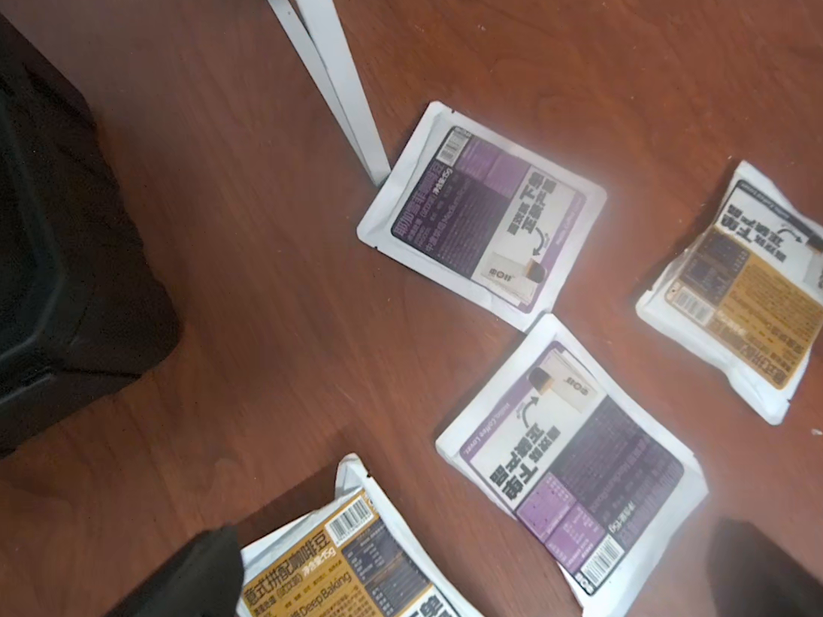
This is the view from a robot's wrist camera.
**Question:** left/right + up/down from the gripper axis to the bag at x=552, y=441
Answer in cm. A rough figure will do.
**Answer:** right by 4 / down by 12

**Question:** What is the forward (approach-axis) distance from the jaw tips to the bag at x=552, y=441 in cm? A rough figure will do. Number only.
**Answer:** 14

